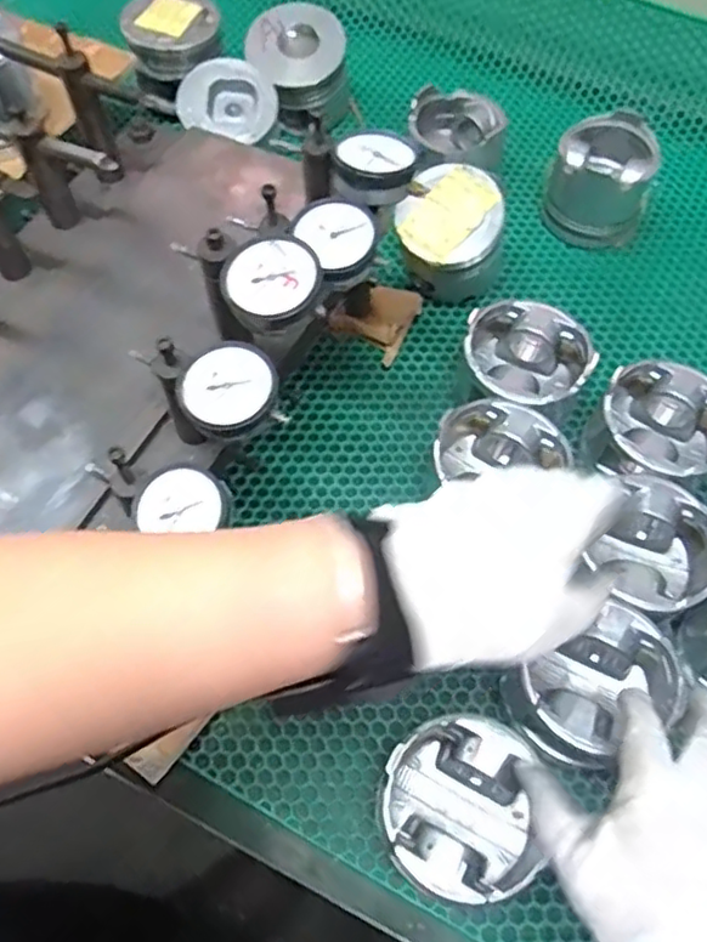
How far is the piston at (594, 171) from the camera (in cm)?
71.8
